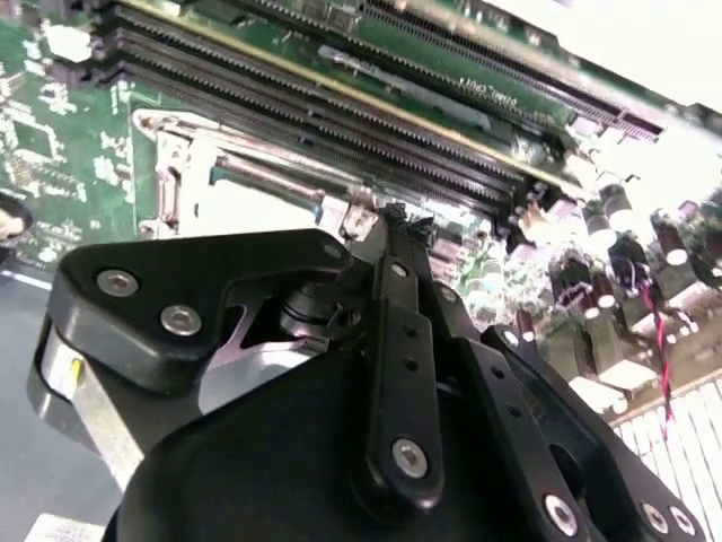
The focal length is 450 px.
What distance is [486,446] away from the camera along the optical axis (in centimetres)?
7.6

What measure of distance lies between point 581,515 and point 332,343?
61 mm

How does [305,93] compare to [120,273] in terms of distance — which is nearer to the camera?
[120,273]

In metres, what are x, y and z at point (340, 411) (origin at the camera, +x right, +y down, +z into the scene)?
(-0.003, 0.024, 0.074)

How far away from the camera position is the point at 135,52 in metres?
0.136

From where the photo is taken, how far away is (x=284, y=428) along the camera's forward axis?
6.6 centimetres

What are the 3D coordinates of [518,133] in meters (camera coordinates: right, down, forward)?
(0.044, -0.037, 0.124)

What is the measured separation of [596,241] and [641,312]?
0.041 metres

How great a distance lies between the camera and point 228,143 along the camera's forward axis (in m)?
0.153

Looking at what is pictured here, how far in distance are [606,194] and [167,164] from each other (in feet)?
0.501

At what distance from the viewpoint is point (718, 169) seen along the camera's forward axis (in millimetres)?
136

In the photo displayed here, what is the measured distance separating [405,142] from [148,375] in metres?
0.104

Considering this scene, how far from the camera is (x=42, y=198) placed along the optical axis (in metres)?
0.193

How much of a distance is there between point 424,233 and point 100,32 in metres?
0.116

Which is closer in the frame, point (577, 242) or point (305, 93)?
point (305, 93)

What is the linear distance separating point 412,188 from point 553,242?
0.058 metres

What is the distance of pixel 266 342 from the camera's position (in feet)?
0.341

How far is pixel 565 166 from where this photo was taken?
120 mm

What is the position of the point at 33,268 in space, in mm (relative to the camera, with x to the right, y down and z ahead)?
(-171, 0, 232)

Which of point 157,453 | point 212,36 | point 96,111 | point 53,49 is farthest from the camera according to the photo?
point 96,111

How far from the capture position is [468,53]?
0.114m

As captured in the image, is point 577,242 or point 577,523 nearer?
point 577,523

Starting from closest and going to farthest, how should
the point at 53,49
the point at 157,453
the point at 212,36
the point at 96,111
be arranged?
the point at 157,453
the point at 212,36
the point at 53,49
the point at 96,111
